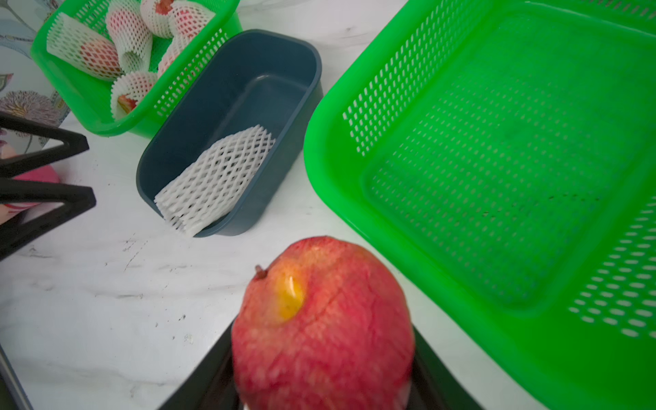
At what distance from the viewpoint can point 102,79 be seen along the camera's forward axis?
435 millimetres

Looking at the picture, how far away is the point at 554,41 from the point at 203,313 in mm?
493

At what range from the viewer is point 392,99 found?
24.0 centimetres

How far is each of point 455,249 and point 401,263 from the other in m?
0.109

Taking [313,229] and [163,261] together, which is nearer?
[313,229]

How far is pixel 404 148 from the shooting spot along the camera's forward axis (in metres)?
0.263

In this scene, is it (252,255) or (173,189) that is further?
(252,255)

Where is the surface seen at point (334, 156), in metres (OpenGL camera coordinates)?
(0.012, 0.033, -0.200)

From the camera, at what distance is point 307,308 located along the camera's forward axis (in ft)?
0.208

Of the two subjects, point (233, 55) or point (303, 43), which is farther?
point (233, 55)

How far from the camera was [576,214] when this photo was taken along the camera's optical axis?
0.204m

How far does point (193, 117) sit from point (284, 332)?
0.323 m

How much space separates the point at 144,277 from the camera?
0.307 m

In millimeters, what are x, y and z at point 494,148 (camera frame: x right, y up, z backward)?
(181, 47, -239)

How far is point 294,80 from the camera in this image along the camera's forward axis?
1.099ft

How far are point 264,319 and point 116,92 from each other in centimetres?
38.9

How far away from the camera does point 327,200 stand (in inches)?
6.72

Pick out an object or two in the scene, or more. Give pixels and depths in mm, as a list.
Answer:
- bare apple (320, 319): 60 mm
